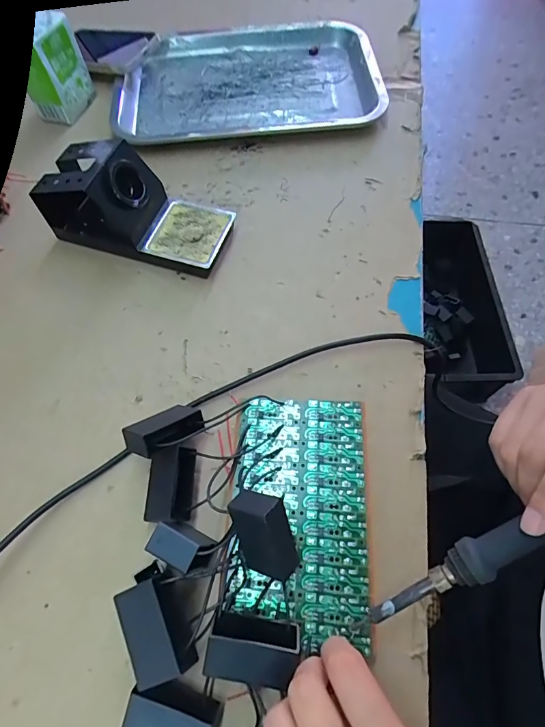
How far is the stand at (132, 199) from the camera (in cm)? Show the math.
Endpoints: (56, 161), (214, 264)
Physical size ≈ 17.0 cm
Size in the image = sqrt((214 - 56)^2 + (264 - 161)^2) = 189 px
Focal length ≈ 410 px
Depth = focal length * physical size / size in the image = 410 * 17.0 / 189 = 36.9 cm
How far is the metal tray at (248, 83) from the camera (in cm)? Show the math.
Endpoints: (112, 98), (381, 74)
Physical size ≈ 32.2 cm
Size in the image = sqrt((381 - 112)^2 + (98 - 74)^2) = 270 px
Depth = focal length * physical size / size in the image = 410 * 32.2 / 270 = 48.9 cm
